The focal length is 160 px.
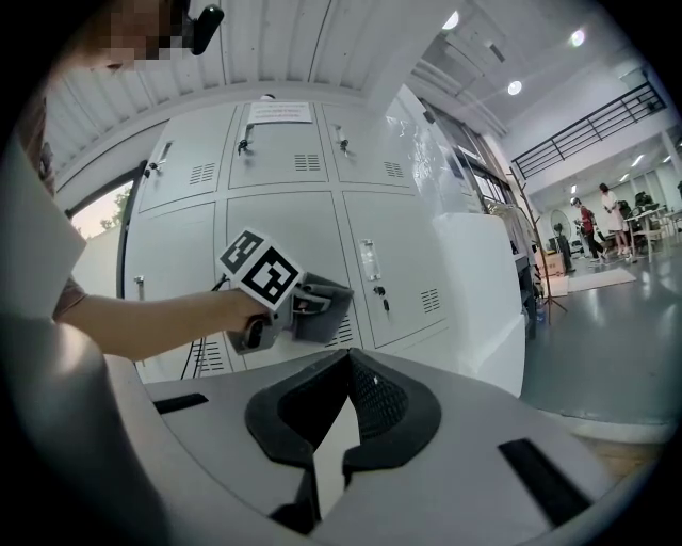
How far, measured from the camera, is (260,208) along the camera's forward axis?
33.6 centimetres

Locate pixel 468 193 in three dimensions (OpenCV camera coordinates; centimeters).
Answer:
(132.6, -85.0, 141.1)

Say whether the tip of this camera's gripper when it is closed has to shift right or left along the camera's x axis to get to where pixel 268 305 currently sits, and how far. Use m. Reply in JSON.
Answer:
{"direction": "left", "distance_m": 0.086}

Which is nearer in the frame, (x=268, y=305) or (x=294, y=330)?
(x=268, y=305)

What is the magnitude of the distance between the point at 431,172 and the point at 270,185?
654 mm

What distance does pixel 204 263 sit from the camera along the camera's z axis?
0.919 ft

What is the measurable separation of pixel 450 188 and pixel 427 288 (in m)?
0.599

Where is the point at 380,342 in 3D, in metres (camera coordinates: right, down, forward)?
(0.084, 0.175, 0.372)

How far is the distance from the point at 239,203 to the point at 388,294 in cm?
42.8

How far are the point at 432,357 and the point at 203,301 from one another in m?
0.543

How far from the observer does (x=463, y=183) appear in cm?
141.2

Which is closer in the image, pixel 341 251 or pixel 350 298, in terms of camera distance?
pixel 350 298

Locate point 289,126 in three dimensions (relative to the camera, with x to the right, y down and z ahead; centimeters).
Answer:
(-18.3, -46.4, 39.6)

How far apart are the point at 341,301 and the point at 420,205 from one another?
1.375 feet

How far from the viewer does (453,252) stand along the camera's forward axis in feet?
1.546

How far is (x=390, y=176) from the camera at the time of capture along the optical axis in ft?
1.559

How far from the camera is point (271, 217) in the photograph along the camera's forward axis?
341 millimetres

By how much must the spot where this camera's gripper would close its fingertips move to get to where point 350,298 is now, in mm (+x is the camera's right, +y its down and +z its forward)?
(14, 3, 231)

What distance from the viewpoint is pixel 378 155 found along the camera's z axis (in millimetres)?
480

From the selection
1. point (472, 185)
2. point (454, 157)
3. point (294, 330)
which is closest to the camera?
point (294, 330)

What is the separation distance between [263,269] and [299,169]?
35.0 centimetres

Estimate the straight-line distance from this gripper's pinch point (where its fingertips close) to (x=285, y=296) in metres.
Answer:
0.112

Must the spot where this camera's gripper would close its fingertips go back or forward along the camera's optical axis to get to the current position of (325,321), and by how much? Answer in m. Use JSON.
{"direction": "forward", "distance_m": 0.197}

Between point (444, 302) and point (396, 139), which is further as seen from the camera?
point (396, 139)

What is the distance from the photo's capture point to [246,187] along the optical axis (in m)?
0.333

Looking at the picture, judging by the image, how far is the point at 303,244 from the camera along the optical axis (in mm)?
354

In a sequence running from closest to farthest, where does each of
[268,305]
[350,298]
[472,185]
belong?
[268,305] → [350,298] → [472,185]
